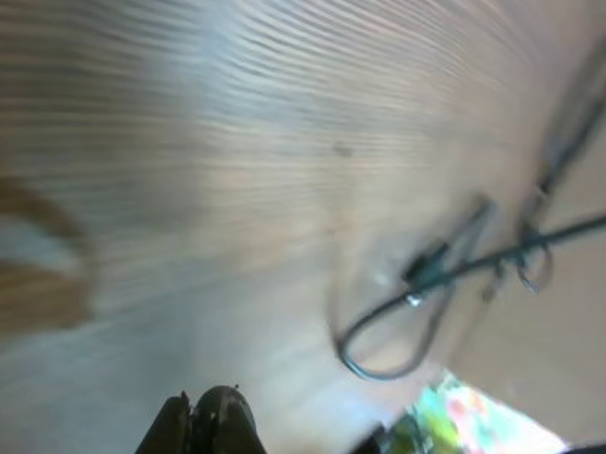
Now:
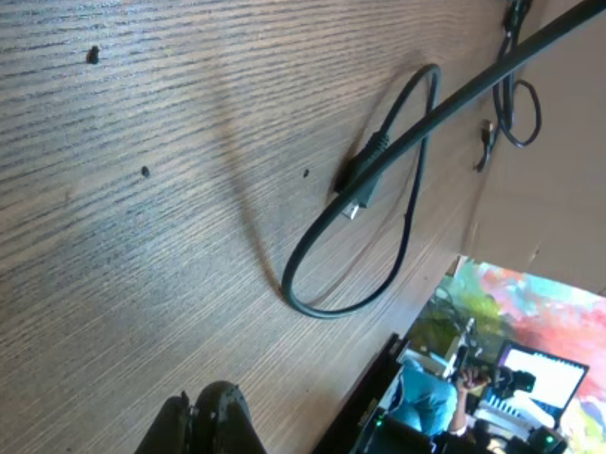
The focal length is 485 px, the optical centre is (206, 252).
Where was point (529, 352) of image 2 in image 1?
out of view
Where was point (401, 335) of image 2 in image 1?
[386, 429]
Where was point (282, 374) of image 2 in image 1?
[309, 425]
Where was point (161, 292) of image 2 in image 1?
[289, 325]
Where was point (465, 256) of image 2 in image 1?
[449, 373]
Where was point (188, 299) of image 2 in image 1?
[296, 336]
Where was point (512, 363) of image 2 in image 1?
out of view
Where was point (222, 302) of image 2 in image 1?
[309, 347]
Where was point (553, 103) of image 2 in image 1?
[557, 260]
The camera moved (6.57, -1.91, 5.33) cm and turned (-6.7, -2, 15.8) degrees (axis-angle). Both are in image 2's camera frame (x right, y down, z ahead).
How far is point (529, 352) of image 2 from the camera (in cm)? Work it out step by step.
Match in image 1: out of view, so can't triangulate
Depth by eye ≈ 220.5 cm
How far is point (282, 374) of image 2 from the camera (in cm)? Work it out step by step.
Match in image 1: (309, 425)
Lens distortion: small
With the camera's turn undone = (309, 425) rotated by (6.7, 2, -15.8) degrees = (358, 330)
Disparity in x = 358 - 282 = 76 px
Pixels from centre = 358 - 206 = 152 px
Depth = (focal length × move right - pixels from centre × move ahead) / disparity = (485 × 6.57 - 152 × 5.33) / 76 = (3186.45 - 810.16) / 76 = 2376.29 / 76 = 31.3 cm
